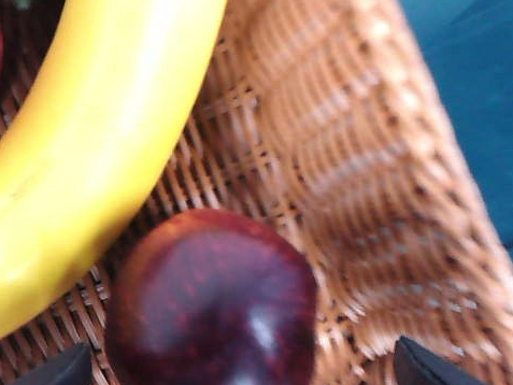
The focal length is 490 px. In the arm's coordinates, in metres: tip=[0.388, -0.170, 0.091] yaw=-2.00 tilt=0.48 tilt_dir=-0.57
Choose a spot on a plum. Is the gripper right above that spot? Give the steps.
Plum: at (213, 317)
Spot straight below the gripper: (248, 353)
Gap right in the image ≈ -0.009 m
Gap up in the image ≈ 0.010 m
Image right, in the arm's axes = (cos(yaw), sin(yaw)) = (cos(-2.00), sin(-2.00)) = (-0.416, -0.909)
Image up, in the arm's axes = (-sin(yaw), cos(yaw)) = (0.909, -0.416)
Move = gap right · image right + gap up · image up = -0.009 · (-0.416, -0.909) + 0.010 · (0.909, -0.416) = (0.013, 0.004) m
Target = tip + move = (0.388, -0.170) + (0.013, 0.004) = (0.401, -0.166) m
Distance to move = √(0.013² + 0.004²) = 0.014 m
Lined up (within 0.02 m)? 0.014 < 0.02, so yes
